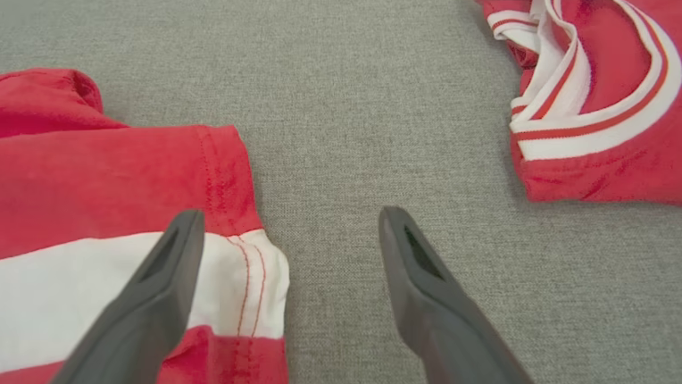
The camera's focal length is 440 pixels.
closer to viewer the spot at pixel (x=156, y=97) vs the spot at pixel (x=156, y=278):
the spot at pixel (x=156, y=278)
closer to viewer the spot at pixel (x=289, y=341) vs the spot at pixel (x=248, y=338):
the spot at pixel (x=248, y=338)
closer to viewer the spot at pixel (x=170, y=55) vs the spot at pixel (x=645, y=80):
the spot at pixel (x=645, y=80)
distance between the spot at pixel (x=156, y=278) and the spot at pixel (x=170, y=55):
0.22 m
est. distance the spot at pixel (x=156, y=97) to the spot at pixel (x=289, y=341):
0.16 m
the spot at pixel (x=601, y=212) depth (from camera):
0.19 m
